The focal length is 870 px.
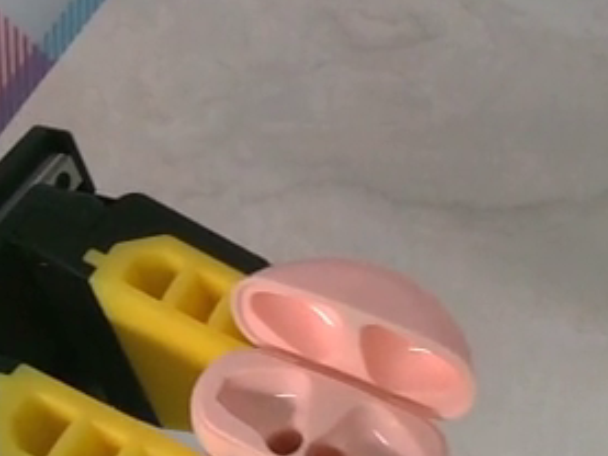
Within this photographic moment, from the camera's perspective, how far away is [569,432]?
0.41 m

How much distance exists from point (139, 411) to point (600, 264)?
0.30 m

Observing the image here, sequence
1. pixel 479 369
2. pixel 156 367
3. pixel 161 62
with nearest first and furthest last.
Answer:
pixel 156 367, pixel 479 369, pixel 161 62

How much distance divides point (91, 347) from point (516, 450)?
27.7 cm

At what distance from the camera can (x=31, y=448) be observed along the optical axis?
15.9cm

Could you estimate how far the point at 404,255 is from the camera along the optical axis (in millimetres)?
497

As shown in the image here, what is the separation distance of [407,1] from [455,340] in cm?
48.2

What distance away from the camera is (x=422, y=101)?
1.789 ft

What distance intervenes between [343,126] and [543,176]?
5.52 inches

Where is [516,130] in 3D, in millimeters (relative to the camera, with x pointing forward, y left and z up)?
(505, -123, 56)

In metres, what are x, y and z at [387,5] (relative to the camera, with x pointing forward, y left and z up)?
(0.600, -0.057, 0.153)

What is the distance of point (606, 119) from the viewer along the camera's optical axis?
48.2cm

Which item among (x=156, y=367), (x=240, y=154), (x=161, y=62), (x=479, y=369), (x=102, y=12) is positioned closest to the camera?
(x=156, y=367)

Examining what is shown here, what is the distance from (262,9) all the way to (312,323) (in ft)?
1.74

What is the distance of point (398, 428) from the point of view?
150mm

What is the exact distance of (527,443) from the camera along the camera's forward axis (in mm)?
417

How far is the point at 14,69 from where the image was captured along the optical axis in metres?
0.78

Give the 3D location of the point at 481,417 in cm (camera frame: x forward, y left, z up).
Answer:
(43.3, -8.9, -9.6)

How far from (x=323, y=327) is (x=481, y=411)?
0.980 feet

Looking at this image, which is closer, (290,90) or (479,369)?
(479,369)

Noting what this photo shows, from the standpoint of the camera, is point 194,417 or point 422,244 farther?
point 422,244

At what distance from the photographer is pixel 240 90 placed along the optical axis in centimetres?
62.2

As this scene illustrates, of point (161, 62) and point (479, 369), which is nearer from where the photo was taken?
point (479, 369)
